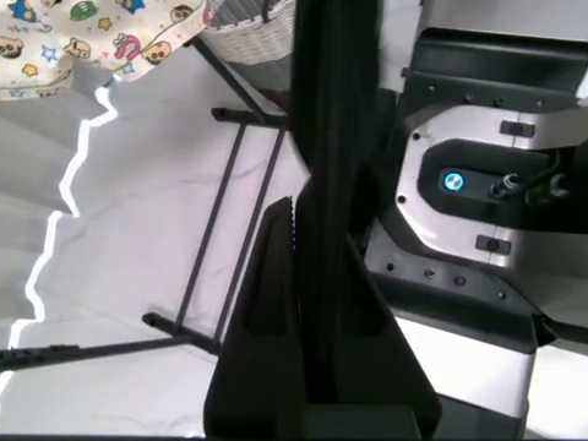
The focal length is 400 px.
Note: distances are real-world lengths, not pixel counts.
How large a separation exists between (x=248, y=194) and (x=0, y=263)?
94.5 centimetres

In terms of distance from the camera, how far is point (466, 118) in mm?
368

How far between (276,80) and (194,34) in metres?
0.33

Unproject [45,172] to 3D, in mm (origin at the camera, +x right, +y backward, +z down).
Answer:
(-940, -1419, -183)

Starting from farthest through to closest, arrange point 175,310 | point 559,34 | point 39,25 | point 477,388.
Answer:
point 175,310 > point 39,25 > point 559,34 > point 477,388

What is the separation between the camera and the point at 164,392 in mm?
1196

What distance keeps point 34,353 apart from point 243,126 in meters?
0.90

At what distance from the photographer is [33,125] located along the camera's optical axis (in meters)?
1.33

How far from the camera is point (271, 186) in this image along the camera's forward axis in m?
1.23

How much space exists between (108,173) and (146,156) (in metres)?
0.18

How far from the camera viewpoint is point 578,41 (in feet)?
1.17

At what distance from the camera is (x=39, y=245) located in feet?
4.79

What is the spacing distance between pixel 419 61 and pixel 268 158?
88.5 cm

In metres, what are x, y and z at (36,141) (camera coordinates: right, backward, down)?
(-0.936, -1.354, -0.287)

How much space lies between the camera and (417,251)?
35.8cm

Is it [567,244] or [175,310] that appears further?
[175,310]

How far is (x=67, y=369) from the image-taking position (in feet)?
4.34

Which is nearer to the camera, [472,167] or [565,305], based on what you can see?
[565,305]

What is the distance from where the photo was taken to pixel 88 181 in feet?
4.86

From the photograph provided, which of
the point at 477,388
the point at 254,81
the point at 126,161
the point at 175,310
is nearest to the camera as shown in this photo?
the point at 477,388

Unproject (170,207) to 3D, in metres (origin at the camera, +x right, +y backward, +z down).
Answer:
(-0.428, -1.339, -0.043)

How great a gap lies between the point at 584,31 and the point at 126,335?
1349 millimetres

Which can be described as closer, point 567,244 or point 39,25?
point 567,244
